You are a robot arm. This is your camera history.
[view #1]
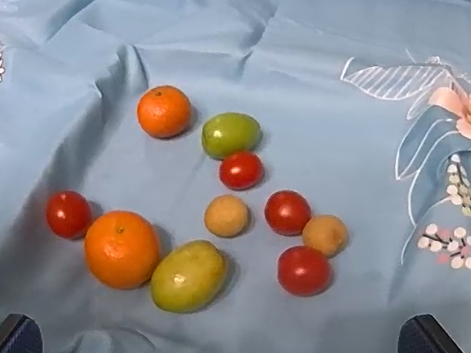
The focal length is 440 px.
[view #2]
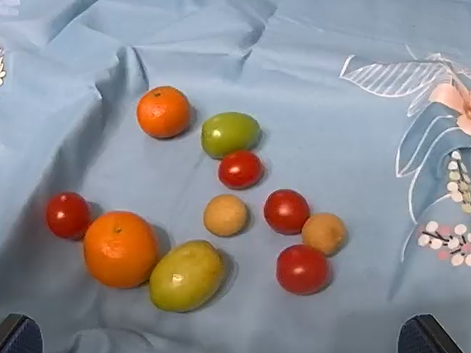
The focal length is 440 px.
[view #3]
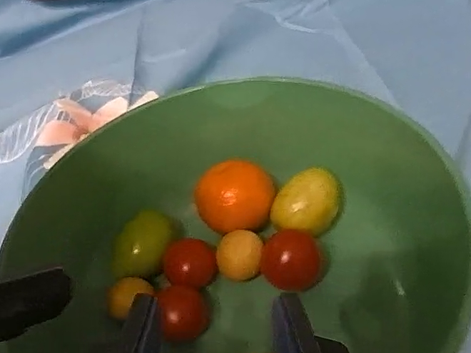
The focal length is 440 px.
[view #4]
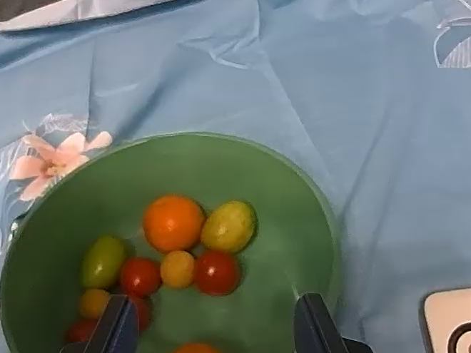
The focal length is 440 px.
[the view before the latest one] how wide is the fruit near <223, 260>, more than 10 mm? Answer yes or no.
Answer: yes
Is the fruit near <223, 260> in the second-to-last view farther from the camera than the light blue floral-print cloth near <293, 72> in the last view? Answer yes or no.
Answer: no
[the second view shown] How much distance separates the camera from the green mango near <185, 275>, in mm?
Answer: 228 mm
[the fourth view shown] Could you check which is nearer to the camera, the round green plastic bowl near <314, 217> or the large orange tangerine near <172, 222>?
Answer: the round green plastic bowl
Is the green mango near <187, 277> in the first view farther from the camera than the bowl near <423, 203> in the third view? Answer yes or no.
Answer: yes
